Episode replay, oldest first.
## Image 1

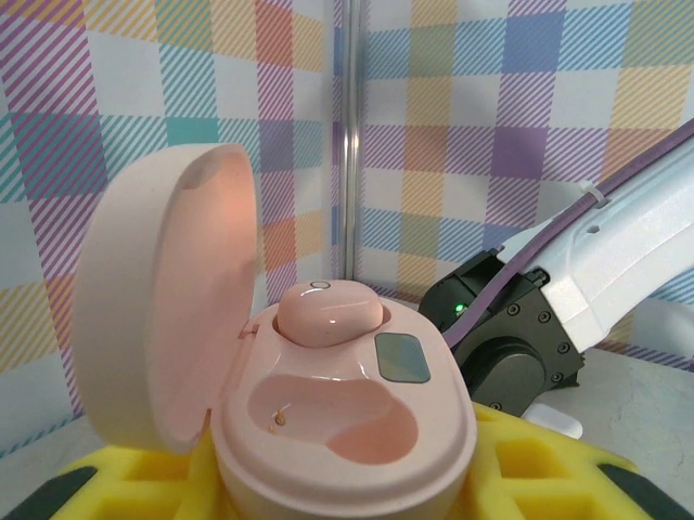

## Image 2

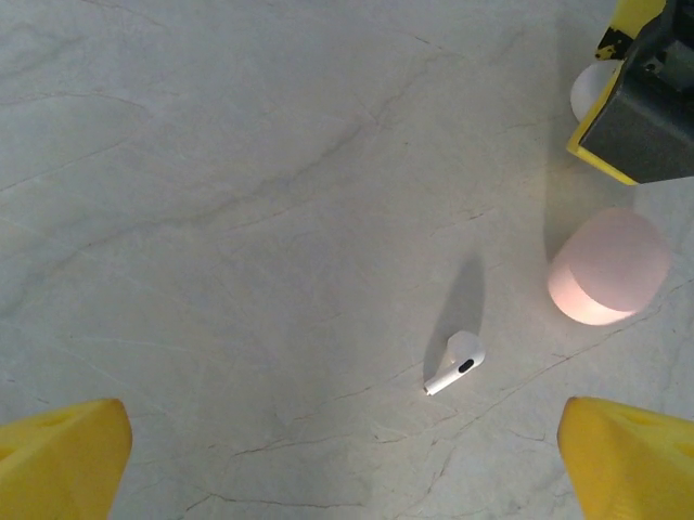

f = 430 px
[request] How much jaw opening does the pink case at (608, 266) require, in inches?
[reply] 2.3
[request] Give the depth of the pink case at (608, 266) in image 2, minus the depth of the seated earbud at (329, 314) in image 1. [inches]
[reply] 4.3
